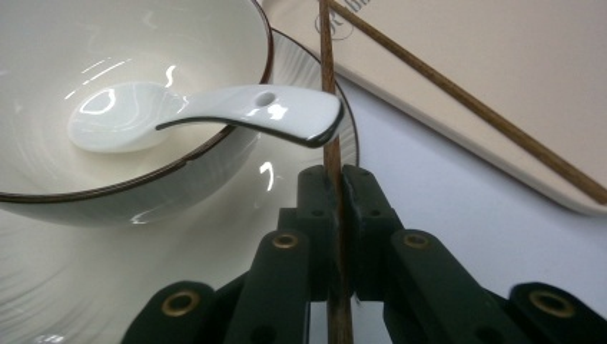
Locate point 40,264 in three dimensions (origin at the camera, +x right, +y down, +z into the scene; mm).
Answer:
(-110, 39, 129)

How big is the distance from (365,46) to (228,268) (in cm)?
17.8

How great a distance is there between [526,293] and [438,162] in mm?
134

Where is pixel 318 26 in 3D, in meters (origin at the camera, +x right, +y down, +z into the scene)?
(0.011, -0.108, 0.231)

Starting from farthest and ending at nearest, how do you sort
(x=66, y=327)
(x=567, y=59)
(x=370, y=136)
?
(x=567, y=59), (x=370, y=136), (x=66, y=327)

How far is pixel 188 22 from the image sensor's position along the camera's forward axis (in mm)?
141

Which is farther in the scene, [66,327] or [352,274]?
[66,327]

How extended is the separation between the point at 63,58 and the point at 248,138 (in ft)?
0.327

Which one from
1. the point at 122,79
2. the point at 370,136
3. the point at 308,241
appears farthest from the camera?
the point at 370,136

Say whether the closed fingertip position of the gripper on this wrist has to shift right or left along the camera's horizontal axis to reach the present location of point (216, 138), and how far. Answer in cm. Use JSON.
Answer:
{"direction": "left", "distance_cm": 3.5}

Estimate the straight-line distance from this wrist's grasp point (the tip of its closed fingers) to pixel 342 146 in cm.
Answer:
4.2

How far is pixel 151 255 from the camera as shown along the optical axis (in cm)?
13.7

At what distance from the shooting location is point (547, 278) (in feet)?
0.508

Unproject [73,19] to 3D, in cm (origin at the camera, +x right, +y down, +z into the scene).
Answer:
(-9.9, -6.6, 13.3)

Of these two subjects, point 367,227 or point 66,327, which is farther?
point 66,327

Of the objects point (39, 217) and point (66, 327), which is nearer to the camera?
point (39, 217)

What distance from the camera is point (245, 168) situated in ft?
0.531

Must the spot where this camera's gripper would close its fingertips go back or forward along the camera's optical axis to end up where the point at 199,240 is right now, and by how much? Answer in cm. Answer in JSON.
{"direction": "forward", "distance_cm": 2.9}

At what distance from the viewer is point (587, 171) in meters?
0.188

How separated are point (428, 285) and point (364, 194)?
3.5cm

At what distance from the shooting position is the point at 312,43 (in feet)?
0.725

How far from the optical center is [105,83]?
14.5 centimetres

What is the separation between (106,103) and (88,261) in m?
0.071

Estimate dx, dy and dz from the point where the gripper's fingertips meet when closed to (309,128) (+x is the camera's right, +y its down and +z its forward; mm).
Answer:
(-8, -18, -38)

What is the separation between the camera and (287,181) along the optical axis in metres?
0.159

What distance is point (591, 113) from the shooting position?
8.39 inches

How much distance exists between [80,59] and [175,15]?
0.154ft
